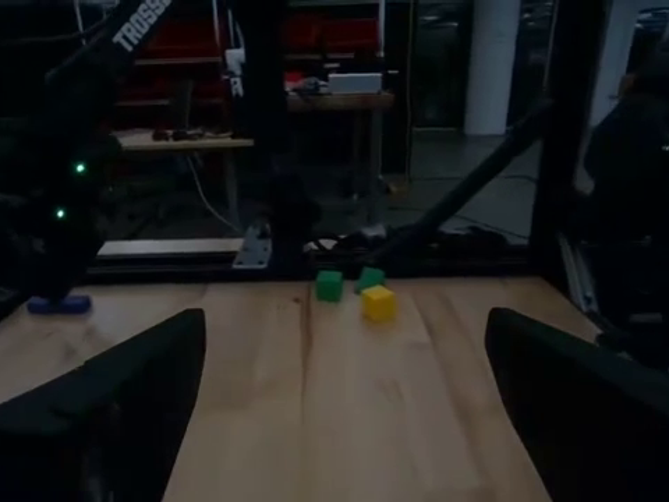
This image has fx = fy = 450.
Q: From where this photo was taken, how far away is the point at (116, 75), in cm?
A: approximately 44.3 cm
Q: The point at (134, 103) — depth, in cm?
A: approximately 356.0 cm
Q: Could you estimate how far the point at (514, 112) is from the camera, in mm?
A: approximately 5488 mm
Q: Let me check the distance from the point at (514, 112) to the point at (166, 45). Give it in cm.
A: approximately 401.3 cm
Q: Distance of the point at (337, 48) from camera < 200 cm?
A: no
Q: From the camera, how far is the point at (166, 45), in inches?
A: approximately 136.4 in
